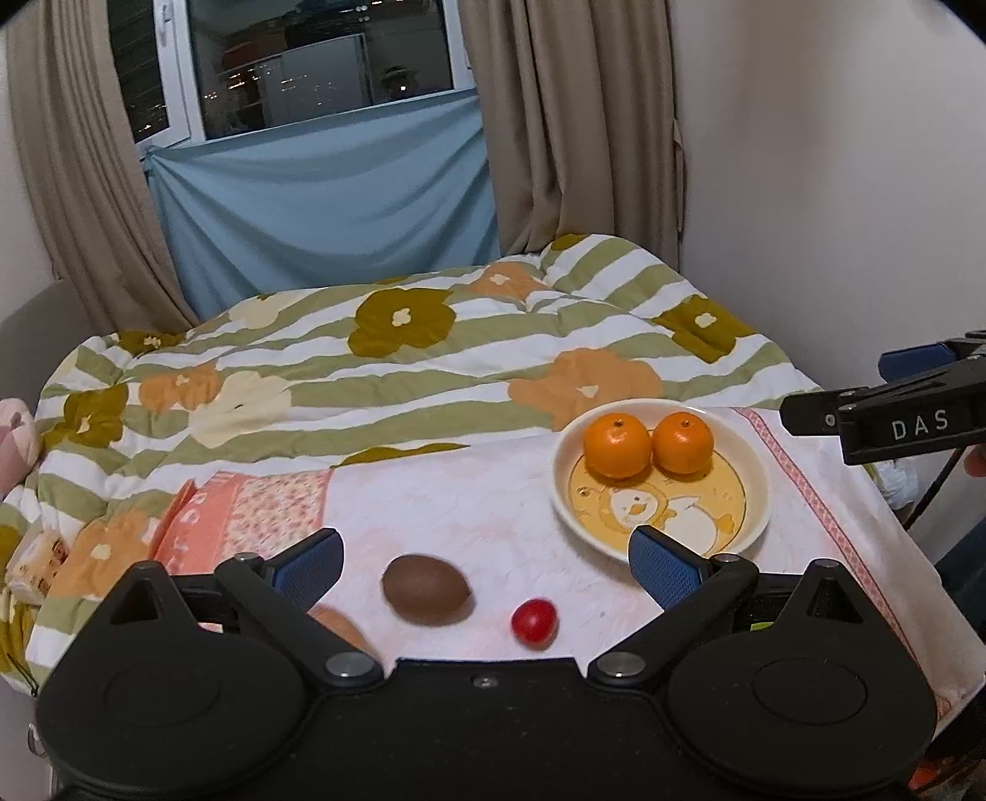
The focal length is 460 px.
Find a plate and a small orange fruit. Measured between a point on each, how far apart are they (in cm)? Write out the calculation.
Plate: at (717, 510), depth ~ 35.7 cm
Small orange fruit: at (614, 440), depth ~ 37.8 cm
Offset across the image ~ 10.8 cm
Depth offset = 37.8 - 35.7 = 2.1 cm
Straight-line distance = sqrt(offset across the image**2 + depth offset**2) = sqrt(10.8**2 + 2.1**2) = 11.0 cm
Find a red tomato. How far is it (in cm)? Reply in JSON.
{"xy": [535, 618], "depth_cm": 28.8}
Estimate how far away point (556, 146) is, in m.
1.077
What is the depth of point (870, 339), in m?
0.729
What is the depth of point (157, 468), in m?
0.776
